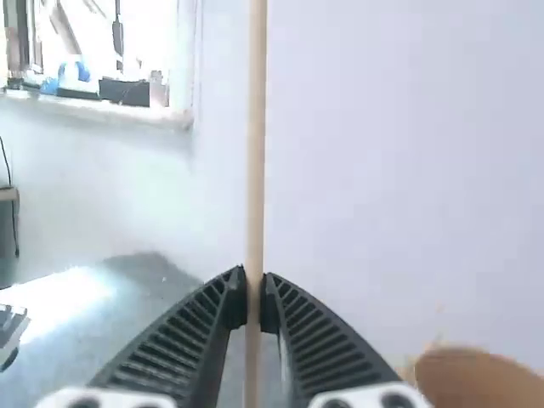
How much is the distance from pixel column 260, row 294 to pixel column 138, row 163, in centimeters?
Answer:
73.5 cm
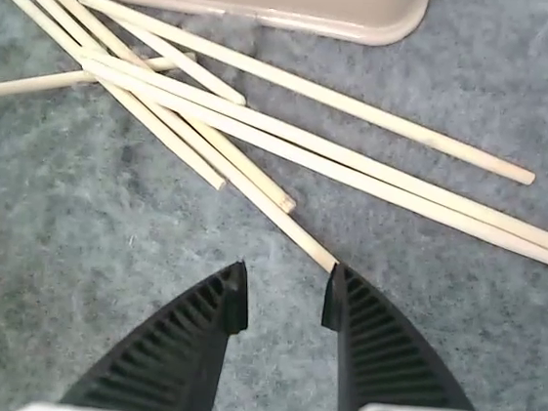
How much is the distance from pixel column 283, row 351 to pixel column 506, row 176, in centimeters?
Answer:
10.0 cm
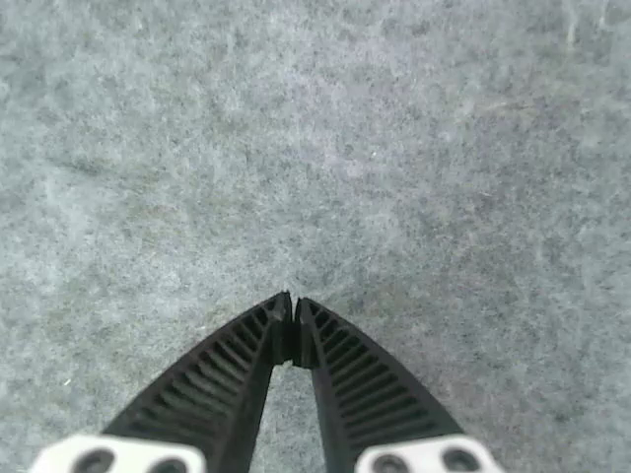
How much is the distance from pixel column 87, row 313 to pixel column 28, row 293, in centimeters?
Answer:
2.0 cm
